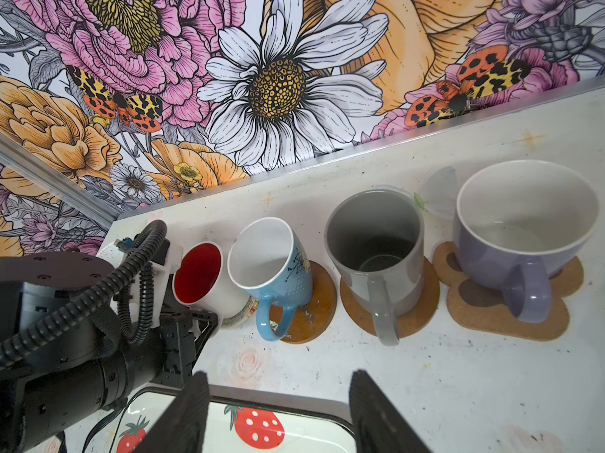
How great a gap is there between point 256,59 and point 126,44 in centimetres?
20.0

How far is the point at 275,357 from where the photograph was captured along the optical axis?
32.1 centimetres

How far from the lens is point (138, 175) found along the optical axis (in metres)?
0.602

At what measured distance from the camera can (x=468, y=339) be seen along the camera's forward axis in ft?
0.867

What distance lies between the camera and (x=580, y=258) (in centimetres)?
26.9

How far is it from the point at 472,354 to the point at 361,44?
37.3 cm

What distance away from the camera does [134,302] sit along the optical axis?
0.725 feet

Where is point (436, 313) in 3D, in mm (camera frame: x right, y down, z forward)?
(142, 89, 285)

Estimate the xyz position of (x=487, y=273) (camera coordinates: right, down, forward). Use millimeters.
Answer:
(167, 41, 248)

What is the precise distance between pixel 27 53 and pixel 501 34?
2.292 feet

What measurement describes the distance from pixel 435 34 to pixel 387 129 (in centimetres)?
13.6

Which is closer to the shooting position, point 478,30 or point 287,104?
point 478,30

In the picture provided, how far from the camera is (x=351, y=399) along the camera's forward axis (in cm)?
9.0

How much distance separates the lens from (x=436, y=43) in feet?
1.194

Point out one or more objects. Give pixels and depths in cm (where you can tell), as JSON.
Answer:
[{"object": "grey mug", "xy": [374, 251]}, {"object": "paw-shaped coaster", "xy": [485, 318], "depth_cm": 26.4}, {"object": "brown disc coaster", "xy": [320, 309], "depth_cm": 32.3}, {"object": "lavender cup", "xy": [519, 234]}, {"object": "light blue mug", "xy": [272, 270]}]

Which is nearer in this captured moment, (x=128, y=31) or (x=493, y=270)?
(x=493, y=270)

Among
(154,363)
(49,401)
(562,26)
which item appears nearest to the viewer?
(49,401)

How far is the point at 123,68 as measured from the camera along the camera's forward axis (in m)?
0.401
